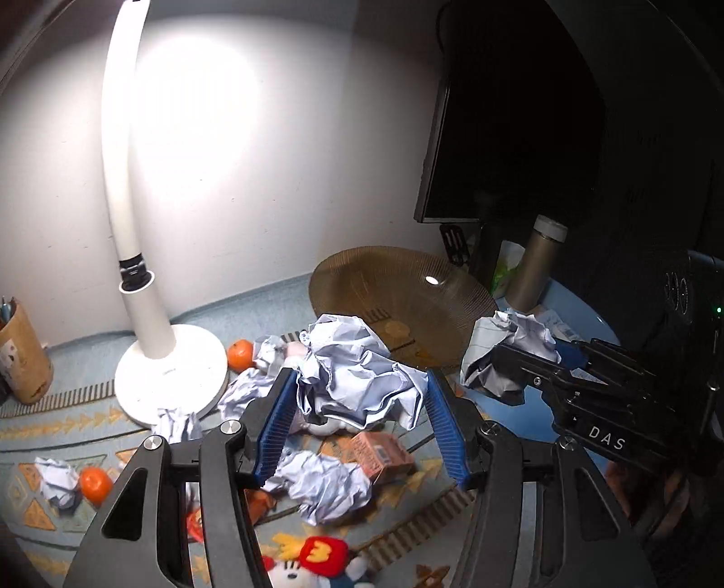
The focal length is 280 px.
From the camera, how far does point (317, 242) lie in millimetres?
410

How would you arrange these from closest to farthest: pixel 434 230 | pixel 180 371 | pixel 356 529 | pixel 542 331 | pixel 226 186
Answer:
pixel 542 331 → pixel 356 529 → pixel 180 371 → pixel 226 186 → pixel 434 230

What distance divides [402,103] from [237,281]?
0.362 m

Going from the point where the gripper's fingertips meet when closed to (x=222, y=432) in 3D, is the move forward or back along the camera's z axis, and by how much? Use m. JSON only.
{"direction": "back", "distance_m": 0.061}

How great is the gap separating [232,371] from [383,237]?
32.4cm

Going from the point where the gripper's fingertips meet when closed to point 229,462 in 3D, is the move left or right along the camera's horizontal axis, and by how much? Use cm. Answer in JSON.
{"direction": "left", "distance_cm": 3.4}

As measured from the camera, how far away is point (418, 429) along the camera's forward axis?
27.5 centimetres

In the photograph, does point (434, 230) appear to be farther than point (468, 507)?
Yes

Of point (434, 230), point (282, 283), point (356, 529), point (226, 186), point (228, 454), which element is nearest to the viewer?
point (228, 454)

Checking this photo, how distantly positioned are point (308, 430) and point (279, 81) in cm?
39.5

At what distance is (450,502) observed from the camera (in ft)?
0.676

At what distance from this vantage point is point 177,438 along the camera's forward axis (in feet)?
0.576

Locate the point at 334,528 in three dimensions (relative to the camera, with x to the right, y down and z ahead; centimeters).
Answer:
(-2.1, 19.5, 17.9)

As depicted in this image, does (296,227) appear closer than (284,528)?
No

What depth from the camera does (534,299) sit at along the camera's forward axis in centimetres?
47.8

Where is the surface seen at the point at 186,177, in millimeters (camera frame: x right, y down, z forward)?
(-202, -145, 257)

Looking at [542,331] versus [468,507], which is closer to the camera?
[542,331]

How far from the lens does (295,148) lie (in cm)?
31.0

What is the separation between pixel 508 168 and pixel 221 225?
423 mm

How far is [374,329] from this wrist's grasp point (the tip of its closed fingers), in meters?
0.273

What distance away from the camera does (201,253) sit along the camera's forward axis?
0.319 meters

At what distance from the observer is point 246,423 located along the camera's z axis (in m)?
0.079

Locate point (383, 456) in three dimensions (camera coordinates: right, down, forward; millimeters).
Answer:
(20, 129, 206)

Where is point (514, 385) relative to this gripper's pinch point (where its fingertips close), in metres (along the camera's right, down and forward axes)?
(0.097, 0.017, 0.017)

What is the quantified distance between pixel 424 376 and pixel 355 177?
13.48 inches

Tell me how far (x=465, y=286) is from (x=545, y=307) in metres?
0.231

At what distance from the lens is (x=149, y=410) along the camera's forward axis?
0.216 metres
